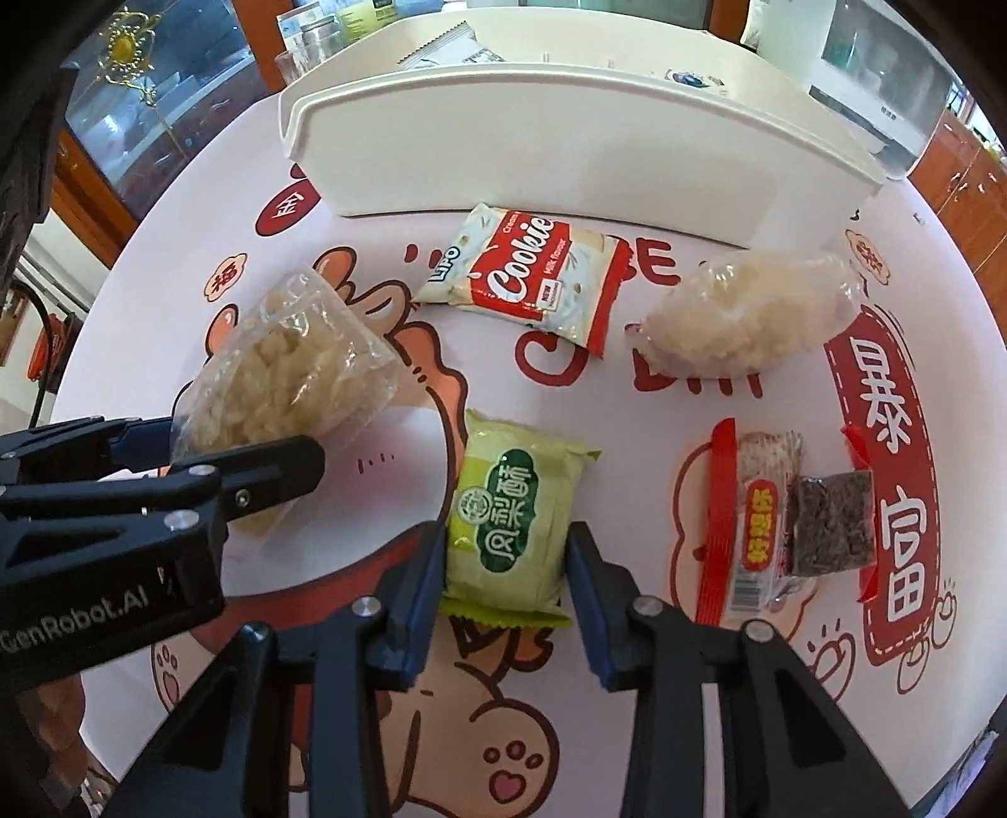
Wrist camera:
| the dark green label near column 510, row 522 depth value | 0.113 meters. |
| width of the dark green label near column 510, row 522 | 0.013 meters. |
